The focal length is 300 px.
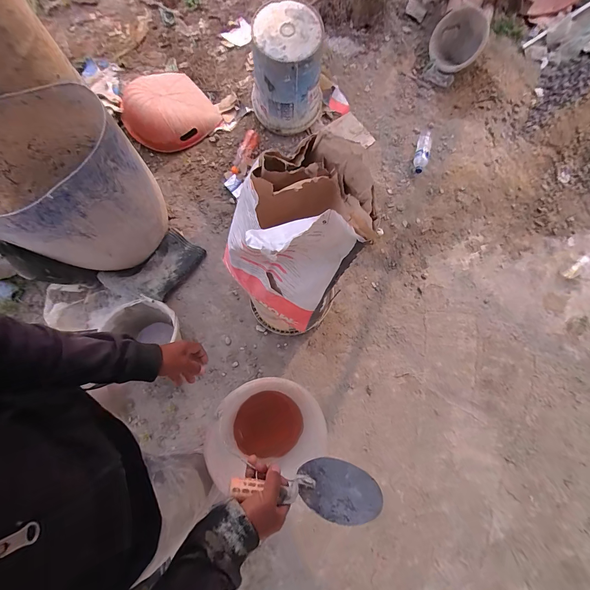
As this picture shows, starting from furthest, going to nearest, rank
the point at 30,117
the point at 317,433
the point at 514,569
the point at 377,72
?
the point at 377,72 > the point at 514,569 > the point at 30,117 > the point at 317,433

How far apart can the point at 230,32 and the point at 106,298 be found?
1.417m

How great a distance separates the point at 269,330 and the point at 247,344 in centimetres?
11.4

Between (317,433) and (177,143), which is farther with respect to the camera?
(177,143)

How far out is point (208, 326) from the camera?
1.253m

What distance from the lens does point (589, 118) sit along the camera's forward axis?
1.508 meters

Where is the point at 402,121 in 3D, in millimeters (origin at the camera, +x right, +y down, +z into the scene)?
(523, -844, 1455)

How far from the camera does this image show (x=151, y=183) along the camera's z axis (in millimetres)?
1126

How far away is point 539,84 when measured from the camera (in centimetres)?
157.0

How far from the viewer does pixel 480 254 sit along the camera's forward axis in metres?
1.372

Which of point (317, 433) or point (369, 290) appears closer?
point (317, 433)

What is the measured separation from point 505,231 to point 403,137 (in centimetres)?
65.5

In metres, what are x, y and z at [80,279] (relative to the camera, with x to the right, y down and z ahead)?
(-0.840, -0.062, 1.172)

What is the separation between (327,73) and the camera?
1403 mm

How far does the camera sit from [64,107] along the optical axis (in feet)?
3.095

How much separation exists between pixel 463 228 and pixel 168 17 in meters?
1.858

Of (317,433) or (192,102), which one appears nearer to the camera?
(317,433)

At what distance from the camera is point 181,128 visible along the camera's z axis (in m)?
1.349

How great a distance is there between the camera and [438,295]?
1319mm

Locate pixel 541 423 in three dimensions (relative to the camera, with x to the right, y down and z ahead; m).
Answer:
(1.054, 0.551, 1.276)

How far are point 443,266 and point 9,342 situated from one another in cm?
142.7

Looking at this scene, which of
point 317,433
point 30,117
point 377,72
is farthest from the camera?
point 377,72

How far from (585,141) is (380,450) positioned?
71.58 inches
